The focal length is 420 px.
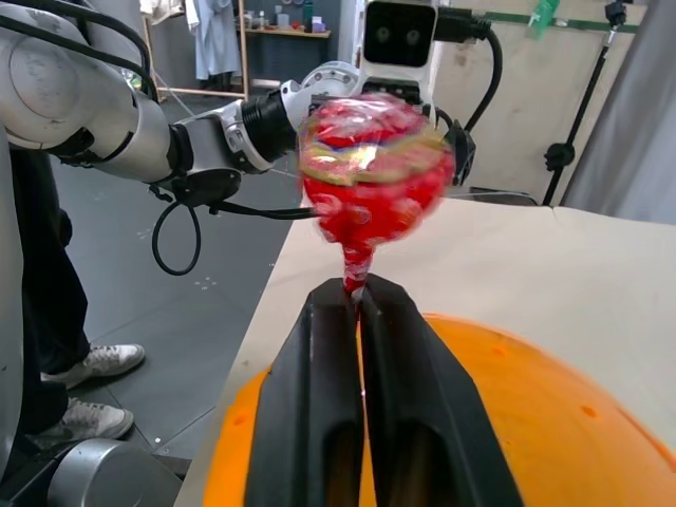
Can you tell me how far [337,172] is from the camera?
0.082 m

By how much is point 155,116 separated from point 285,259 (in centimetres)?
20.2

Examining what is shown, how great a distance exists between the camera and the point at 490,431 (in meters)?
0.062

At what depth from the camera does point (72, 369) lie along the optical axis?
984 mm

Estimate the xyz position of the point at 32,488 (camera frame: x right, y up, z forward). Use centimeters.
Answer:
(-22.2, -17.4, 30.5)

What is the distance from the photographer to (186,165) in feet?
1.129

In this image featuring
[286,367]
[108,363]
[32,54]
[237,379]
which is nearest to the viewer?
[286,367]

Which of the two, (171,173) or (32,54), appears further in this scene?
(171,173)

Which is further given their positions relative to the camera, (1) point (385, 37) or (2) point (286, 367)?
(1) point (385, 37)

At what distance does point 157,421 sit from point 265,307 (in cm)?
74.6

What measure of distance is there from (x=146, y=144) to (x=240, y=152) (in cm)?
7.8

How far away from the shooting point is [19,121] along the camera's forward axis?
23.1cm

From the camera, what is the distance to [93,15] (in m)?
0.258

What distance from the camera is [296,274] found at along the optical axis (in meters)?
0.440

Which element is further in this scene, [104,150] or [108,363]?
[108,363]

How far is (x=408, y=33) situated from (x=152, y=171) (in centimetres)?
21.8

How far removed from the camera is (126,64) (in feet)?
0.893

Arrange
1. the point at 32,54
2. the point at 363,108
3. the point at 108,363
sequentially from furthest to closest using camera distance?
the point at 108,363 → the point at 32,54 → the point at 363,108

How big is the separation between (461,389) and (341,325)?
0.076 ft

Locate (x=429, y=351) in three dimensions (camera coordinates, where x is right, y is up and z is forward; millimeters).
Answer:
(17, -17, 71)

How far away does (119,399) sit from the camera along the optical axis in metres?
0.997

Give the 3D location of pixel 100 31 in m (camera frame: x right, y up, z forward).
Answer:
(-0.150, 0.144, 0.267)

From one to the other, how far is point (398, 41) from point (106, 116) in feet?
0.629
